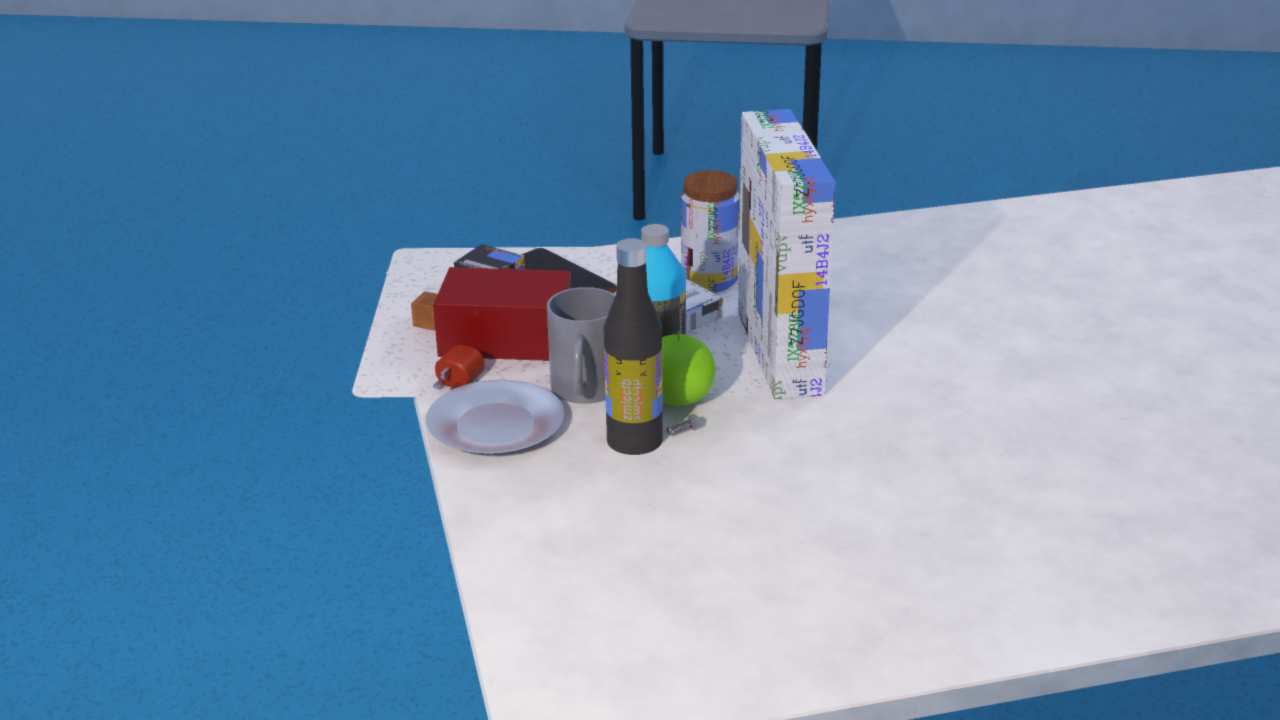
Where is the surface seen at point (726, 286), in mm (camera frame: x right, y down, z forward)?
(107, -91, 2058)

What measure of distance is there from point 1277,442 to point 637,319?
0.69 m

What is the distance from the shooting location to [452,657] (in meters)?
2.51

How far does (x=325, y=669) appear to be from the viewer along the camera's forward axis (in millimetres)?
2486

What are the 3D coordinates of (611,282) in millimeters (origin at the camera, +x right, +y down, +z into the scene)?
(-35, -96, 2071)

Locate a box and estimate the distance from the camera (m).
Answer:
[497,311], 1.894 m

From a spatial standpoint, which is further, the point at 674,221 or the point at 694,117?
the point at 694,117

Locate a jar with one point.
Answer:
(710, 229)

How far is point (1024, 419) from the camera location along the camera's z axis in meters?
1.80

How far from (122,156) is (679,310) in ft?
8.96

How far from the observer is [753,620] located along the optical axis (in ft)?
4.96

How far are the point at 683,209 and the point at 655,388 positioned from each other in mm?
372

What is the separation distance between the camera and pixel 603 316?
6.119 feet

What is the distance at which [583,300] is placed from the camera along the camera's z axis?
73.30 inches

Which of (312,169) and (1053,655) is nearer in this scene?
(1053,655)

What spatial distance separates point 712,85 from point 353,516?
2.12 meters

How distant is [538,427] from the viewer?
5.848ft

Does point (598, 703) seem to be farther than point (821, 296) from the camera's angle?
No

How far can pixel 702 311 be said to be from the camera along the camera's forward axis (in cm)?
197.8
